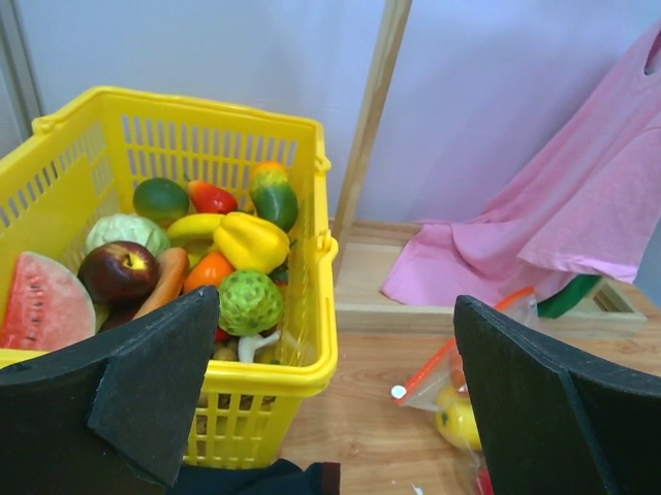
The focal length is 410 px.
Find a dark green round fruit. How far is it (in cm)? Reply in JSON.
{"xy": [159, 198], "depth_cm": 57.8}
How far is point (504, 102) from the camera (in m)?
0.700
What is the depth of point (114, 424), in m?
0.082
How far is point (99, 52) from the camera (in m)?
0.571
